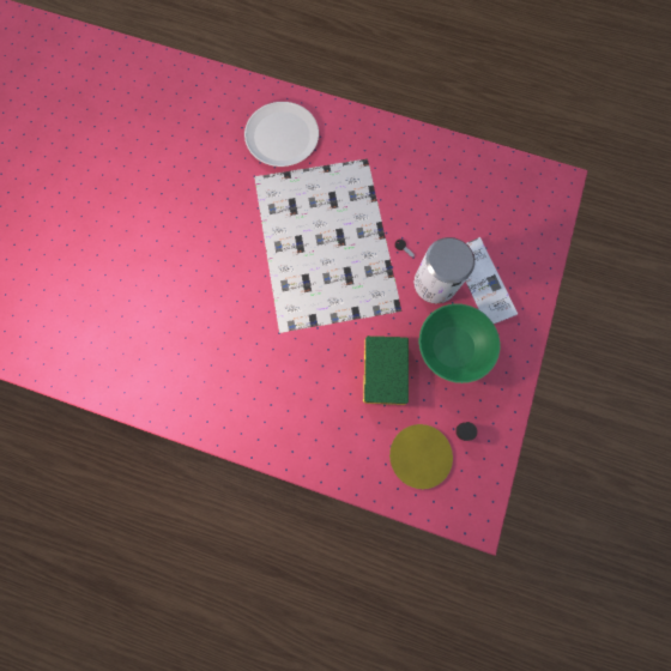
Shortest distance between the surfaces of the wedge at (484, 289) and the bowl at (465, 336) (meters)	0.024
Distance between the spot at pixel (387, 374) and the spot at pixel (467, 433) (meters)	0.153
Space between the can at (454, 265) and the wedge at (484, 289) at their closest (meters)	0.015
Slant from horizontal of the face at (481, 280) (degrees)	9
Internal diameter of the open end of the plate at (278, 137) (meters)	0.132
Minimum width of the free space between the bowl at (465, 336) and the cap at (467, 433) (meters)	0.062
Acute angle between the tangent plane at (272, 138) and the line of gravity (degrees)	90
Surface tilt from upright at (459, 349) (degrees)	90
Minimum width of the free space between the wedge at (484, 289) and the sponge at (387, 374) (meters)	0.138
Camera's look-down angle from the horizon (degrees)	77
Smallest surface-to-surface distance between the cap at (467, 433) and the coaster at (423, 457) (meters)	0.017
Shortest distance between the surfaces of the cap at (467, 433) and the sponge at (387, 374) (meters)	0.088
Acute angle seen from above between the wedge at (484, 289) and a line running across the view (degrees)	69
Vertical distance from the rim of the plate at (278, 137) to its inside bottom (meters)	0.008
